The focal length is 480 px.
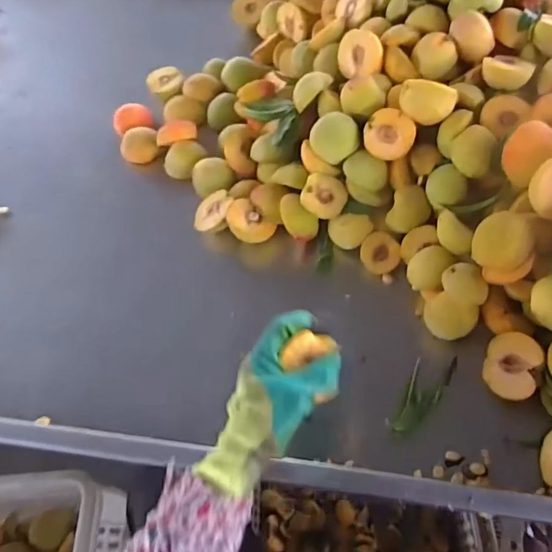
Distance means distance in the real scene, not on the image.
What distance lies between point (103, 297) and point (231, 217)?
225mm

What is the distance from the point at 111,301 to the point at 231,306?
0.165 meters

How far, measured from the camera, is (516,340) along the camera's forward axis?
0.485 meters

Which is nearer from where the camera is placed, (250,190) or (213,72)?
(250,190)

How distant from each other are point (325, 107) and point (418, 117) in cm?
12.9

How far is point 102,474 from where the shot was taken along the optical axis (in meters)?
0.697

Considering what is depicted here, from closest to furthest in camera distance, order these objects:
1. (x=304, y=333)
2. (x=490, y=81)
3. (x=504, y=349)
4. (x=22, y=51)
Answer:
(x=304, y=333), (x=504, y=349), (x=490, y=81), (x=22, y=51)

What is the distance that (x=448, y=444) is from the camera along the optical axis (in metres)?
0.599

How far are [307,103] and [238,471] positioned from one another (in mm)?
476

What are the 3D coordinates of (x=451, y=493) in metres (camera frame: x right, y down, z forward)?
(0.165, 0.204, 0.422)

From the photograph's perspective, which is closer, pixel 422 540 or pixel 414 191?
pixel 414 191

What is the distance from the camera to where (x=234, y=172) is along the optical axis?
73.7 cm

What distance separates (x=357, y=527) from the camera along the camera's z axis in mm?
768

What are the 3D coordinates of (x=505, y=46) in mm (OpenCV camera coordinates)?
(305, -303, 603)

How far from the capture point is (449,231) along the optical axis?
0.540m

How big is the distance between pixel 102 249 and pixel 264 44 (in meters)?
0.449

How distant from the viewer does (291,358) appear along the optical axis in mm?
426

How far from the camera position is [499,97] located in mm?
565

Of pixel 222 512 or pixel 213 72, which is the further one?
pixel 213 72

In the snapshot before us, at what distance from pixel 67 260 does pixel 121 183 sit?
142mm

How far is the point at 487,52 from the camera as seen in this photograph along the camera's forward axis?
59.0cm

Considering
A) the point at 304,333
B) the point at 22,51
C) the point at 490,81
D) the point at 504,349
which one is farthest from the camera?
the point at 22,51

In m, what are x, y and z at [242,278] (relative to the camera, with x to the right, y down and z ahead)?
(-0.041, 0.005, 0.717)
